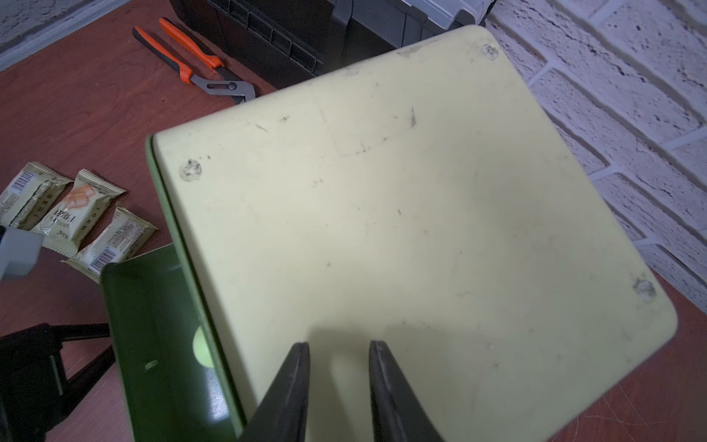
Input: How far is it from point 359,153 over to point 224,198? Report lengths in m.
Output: roughly 0.07 m
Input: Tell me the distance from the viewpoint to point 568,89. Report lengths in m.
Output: roughly 0.34 m
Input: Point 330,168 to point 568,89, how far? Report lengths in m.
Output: roughly 0.41 m
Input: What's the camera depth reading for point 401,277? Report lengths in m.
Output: roughly 0.11 m
